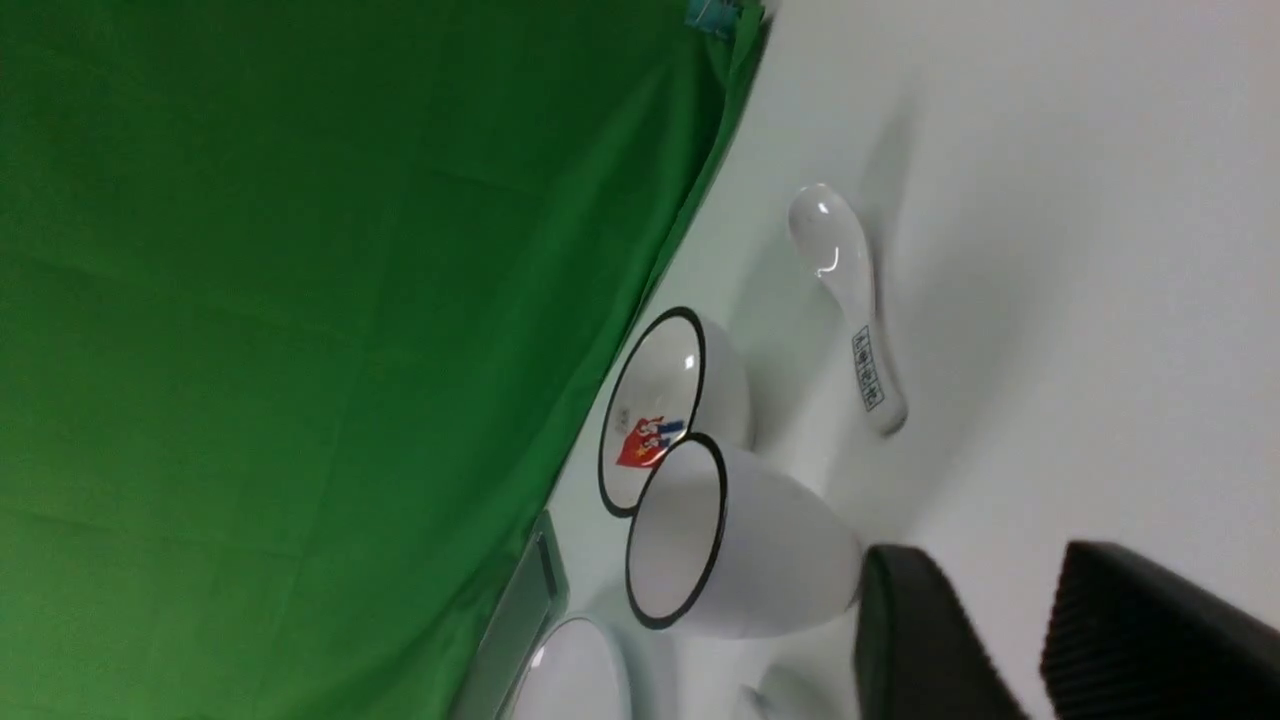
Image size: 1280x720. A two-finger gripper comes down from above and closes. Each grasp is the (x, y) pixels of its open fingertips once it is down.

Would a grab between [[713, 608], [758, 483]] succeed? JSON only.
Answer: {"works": false, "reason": "too_narrow"}

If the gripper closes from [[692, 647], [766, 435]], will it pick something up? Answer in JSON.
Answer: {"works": true}

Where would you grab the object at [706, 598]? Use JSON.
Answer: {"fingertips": [[706, 660], [764, 436]]}

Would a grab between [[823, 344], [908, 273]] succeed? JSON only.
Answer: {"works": true}

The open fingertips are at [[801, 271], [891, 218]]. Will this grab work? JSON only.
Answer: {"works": true}

